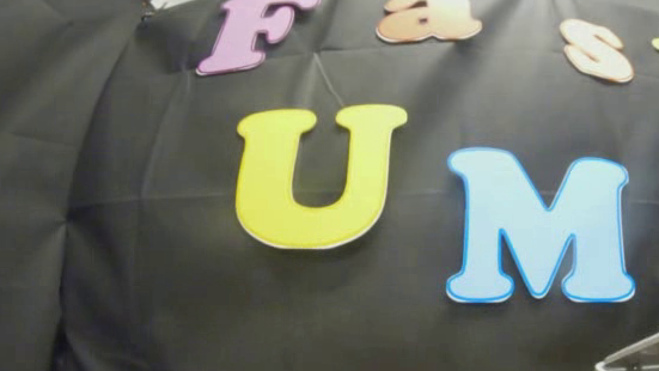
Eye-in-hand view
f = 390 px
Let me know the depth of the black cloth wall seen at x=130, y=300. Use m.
about 0.758 m
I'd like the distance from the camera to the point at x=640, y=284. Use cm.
about 58.4 cm
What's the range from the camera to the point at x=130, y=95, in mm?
about 976 mm
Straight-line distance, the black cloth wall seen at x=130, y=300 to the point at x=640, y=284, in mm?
about 1128 mm
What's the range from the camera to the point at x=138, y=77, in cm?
about 100.0 cm
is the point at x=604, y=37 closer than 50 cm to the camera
no
